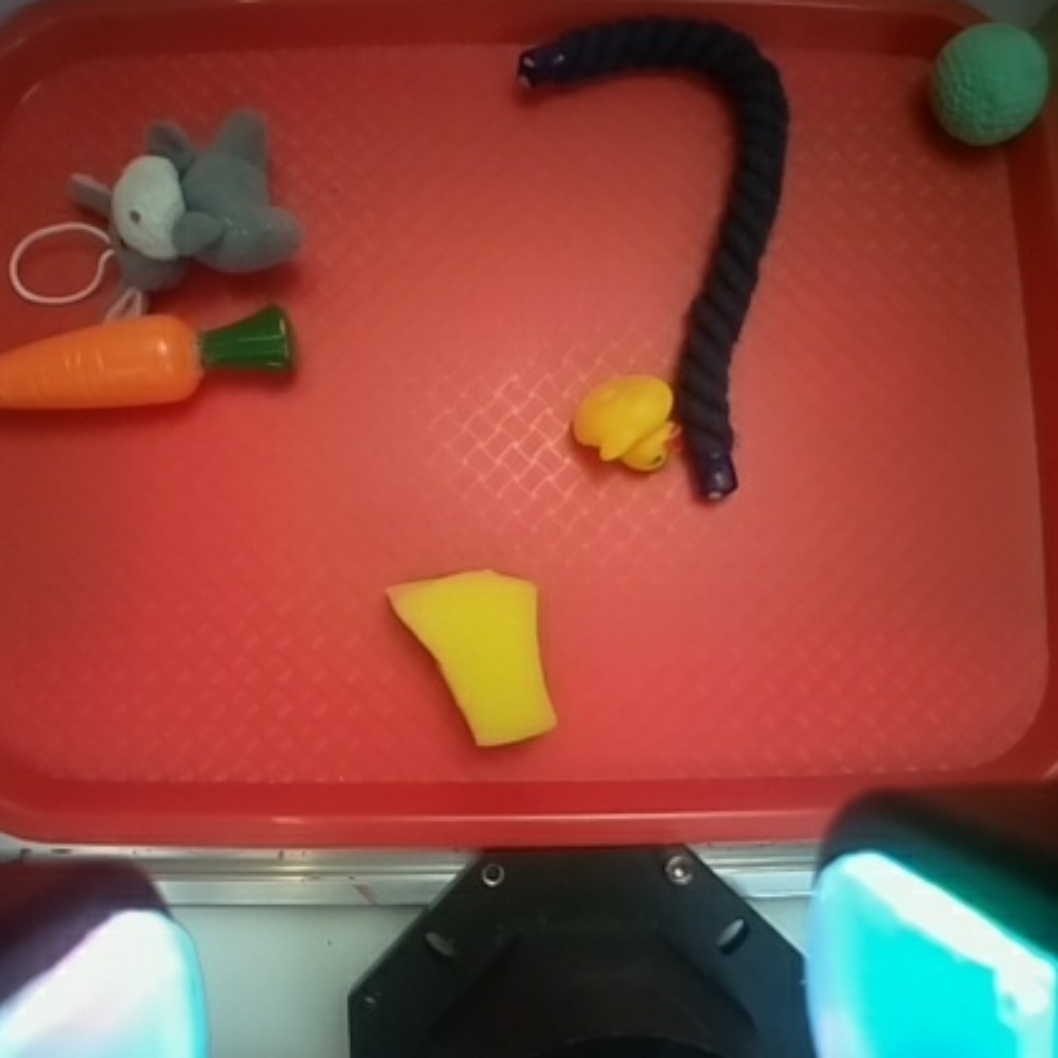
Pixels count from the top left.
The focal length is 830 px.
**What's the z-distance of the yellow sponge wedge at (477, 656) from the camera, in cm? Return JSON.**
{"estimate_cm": 27.2}

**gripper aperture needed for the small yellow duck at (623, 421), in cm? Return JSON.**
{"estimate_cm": 3.4}

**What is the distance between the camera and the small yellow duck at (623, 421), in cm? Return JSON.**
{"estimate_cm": 27.9}

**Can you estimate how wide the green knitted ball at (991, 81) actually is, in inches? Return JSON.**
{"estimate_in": 1.6}

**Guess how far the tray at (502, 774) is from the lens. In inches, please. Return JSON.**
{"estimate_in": 11.1}

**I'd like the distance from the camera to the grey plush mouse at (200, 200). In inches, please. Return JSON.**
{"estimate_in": 10.8}

